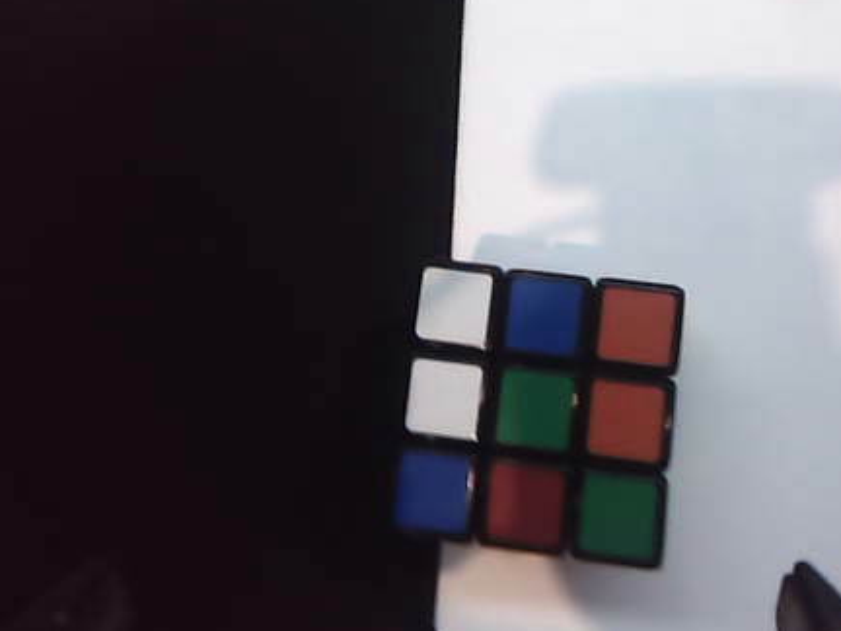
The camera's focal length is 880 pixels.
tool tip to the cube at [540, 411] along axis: 3.0 in
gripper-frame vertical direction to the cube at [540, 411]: down
